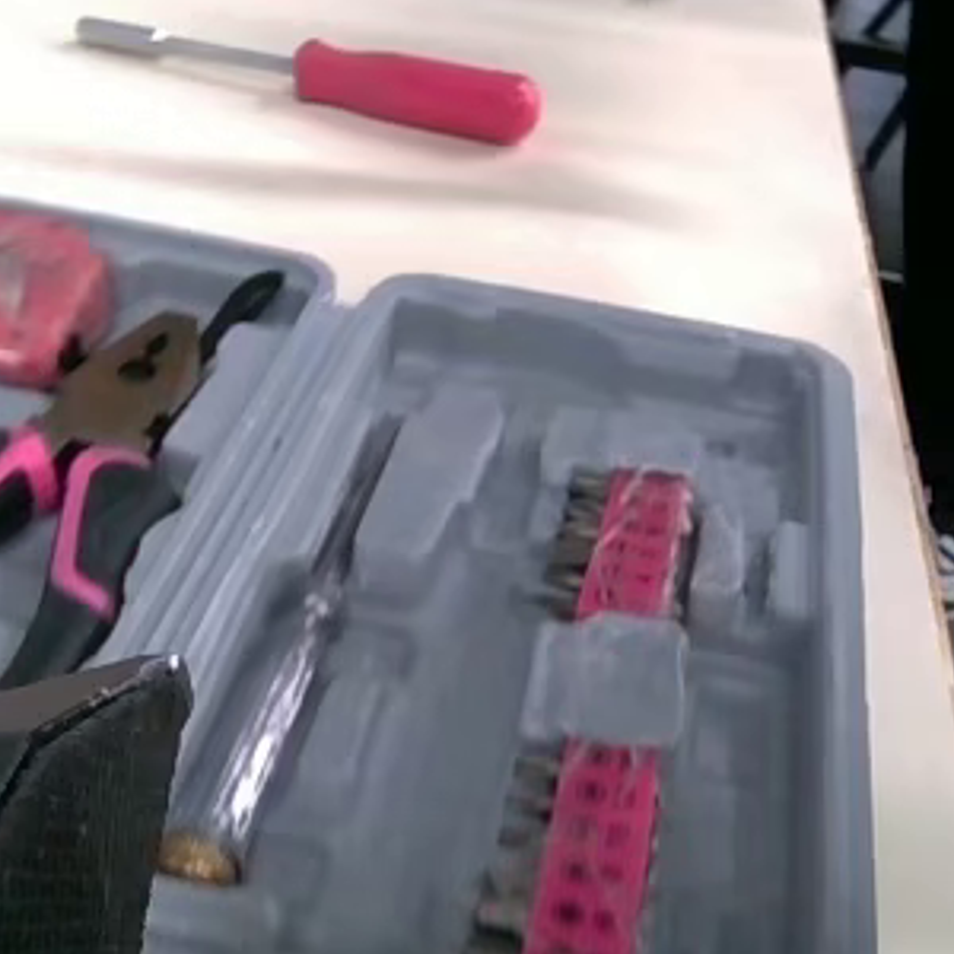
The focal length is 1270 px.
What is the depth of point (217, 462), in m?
0.26
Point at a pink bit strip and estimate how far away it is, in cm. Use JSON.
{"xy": [593, 872], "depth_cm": 19.4}
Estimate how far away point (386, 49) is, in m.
0.46
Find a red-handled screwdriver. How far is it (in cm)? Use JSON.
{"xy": [405, 84], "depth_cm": 42.4}
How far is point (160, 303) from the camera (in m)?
0.31
